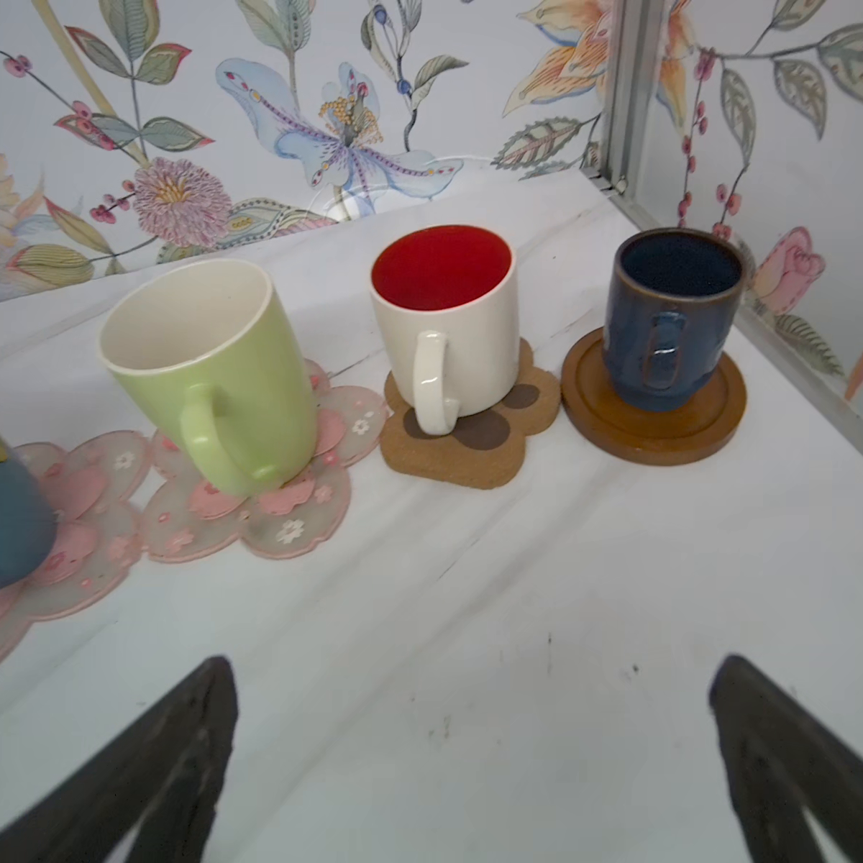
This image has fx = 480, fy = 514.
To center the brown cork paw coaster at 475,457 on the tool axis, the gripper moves 0.7 cm to the right and 6.4 cm down.
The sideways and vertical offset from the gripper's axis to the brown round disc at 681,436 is 12.4 cm to the right and 4.9 cm down.
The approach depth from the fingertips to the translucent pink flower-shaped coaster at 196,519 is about 16.3 cm.
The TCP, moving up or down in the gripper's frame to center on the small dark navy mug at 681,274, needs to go 2.8 cm up.
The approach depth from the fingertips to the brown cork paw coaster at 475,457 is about 17.9 cm.
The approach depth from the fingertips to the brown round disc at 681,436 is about 17.5 cm.
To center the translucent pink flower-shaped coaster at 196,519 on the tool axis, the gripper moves 15.5 cm to the left and 9.3 cm down.
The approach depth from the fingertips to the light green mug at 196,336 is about 19.7 cm.
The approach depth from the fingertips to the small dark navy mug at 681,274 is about 21.3 cm.
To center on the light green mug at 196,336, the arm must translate left.
